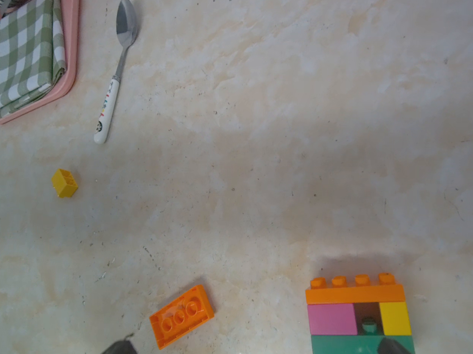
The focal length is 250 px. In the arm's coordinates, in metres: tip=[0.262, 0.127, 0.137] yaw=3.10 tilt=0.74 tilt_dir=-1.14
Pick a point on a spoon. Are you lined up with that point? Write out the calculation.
Spoon: pixel (126, 22)
Where the gripper would land if it went straight down: (308, 301)
Error right in the image ~ -0.227 m
Error up in the image ~ 0.301 m
Image right, in the arm's axes = (cos(yaw), sin(yaw)) = (cos(3.10), sin(3.10)) = (-0.999, 0.042)
Image up, in the arm's axes = (-sin(yaw), cos(yaw)) = (-0.042, -0.999)
Move = error right * image right + error up * image up = -0.227 * (-0.999, 0.042) + 0.301 * (-0.042, -0.999) = (0.214, -0.310) m
Target = tip + move = (0.262, 0.127) + (0.214, -0.310) = (0.476, -0.183) m
Length of the move = sqrt(0.214**2 + (-0.310)**2) = 0.377 m
Lined up (within 0.02 m)? 0.377 >= 0.02, so no
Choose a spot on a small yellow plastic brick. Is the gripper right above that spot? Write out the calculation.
Small yellow plastic brick: pixel (63, 181)
Where the gripper would land if it went straight down: (308, 301)
Error right in the image ~ -0.316 m
Error up in the image ~ 0.113 m
Image right, in the arm's axes = (cos(yaw), sin(yaw)) = (cos(3.10), sin(3.10)) = (-0.999, 0.042)
Image up, in the arm's axes = (-sin(yaw), cos(yaw)) = (-0.042, -0.999)
Move = error right * image right + error up * image up = -0.316 * (-0.999, 0.042) + 0.113 * (-0.042, -0.999) = (0.311, -0.126) m
Target = tip + move = (0.262, 0.127) + (0.311, -0.126) = (0.573, 0.001) m
Length of the move = sqrt(0.311**2 + (-0.126)**2) = 0.336 m
Lined up (within 0.02 m)? 0.336 >= 0.02, so no
